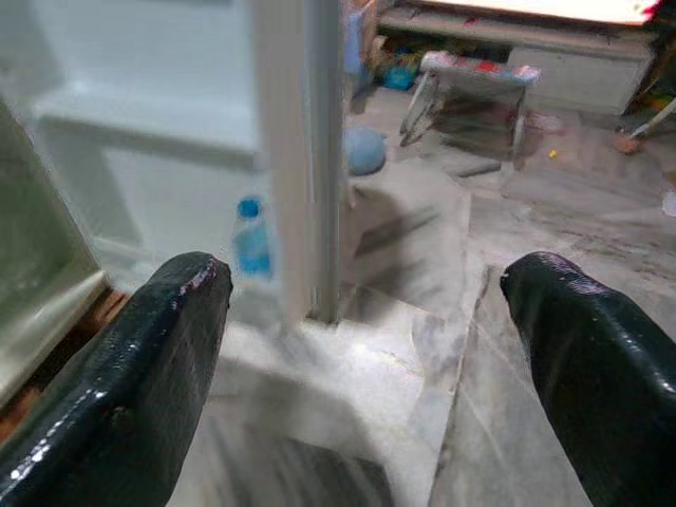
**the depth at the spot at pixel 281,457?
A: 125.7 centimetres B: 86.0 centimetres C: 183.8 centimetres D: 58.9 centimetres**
B: 86.0 centimetres

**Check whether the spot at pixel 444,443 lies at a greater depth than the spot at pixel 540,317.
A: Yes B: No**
A: Yes

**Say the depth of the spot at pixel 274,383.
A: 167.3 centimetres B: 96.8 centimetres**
B: 96.8 centimetres

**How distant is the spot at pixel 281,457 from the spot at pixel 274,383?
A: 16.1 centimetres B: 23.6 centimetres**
A: 16.1 centimetres

